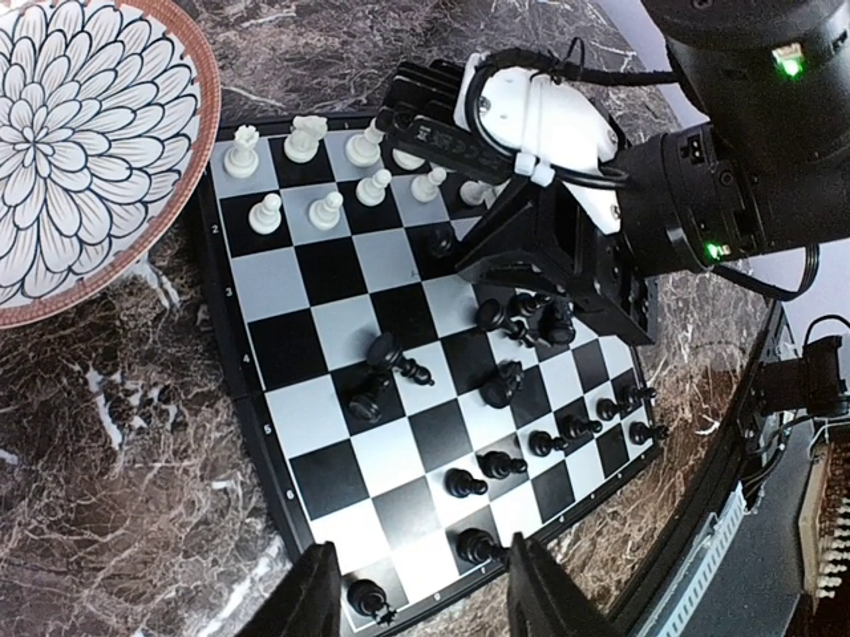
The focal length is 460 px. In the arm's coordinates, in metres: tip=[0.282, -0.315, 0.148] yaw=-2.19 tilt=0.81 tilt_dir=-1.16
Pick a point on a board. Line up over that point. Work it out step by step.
Board: pixel (302, 297)
Spot straight below the gripper: (299, 497)
Error right in the image ≈ -0.002 m
Error up in the image ≈ 0.093 m
Image right, in the arm's axes = (cos(yaw), sin(yaw)) = (cos(-2.19), sin(-2.19)) = (-0.580, -0.814)
Image up, in the arm's axes = (-sin(yaw), cos(yaw)) = (0.814, -0.580)
Move = error right * image right + error up * image up = -0.002 * (-0.580, -0.814) + 0.093 * (0.814, -0.580) = (0.077, -0.052) m
Target = tip + move = (0.282, -0.315) + (0.077, -0.052) = (0.359, -0.367) m
Length of the move = sqrt(0.077^2 + (-0.052)^2) = 0.093 m
Already lined up (within 0.02 m)? 0.093 >= 0.02, so no
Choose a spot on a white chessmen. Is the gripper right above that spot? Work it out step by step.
White chessmen: pixel (241, 158)
Spot straight below the gripper: (299, 497)
Error right in the image ≈ -0.041 m
Error up in the image ≈ 0.156 m
Image right, in the arm's axes = (cos(yaw), sin(yaw)) = (cos(-2.19), sin(-2.19)) = (-0.580, -0.814)
Image up, in the arm's axes = (-sin(yaw), cos(yaw)) = (0.814, -0.580)
Move = error right * image right + error up * image up = -0.041 * (-0.580, -0.814) + 0.156 * (0.814, -0.580) = (0.151, -0.057) m
Target = tip + move = (0.282, -0.315) + (0.151, -0.057) = (0.433, -0.372) m
Length of the move = sqrt(0.151^2 + (-0.057)^2) = 0.161 m
Lined up (within 0.02 m)? 0.161 >= 0.02, so no
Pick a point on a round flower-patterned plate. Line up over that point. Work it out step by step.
Round flower-patterned plate: pixel (110, 100)
Spot straight below the gripper: (299, 497)
Error right in the image ≈ -0.122 m
Error up in the image ≈ 0.194 m
Image right, in the arm's axes = (cos(yaw), sin(yaw)) = (cos(-2.19), sin(-2.19)) = (-0.580, -0.814)
Image up, in the arm's axes = (-sin(yaw), cos(yaw)) = (0.814, -0.580)
Move = error right * image right + error up * image up = -0.122 * (-0.580, -0.814) + 0.194 * (0.814, -0.580) = (0.229, -0.013) m
Target = tip + move = (0.282, -0.315) + (0.229, -0.013) = (0.511, -0.328) m
Length of the move = sqrt(0.229^2 + (-0.013)^2) = 0.229 m
Already lined up (within 0.02 m)? 0.229 >= 0.02, so no
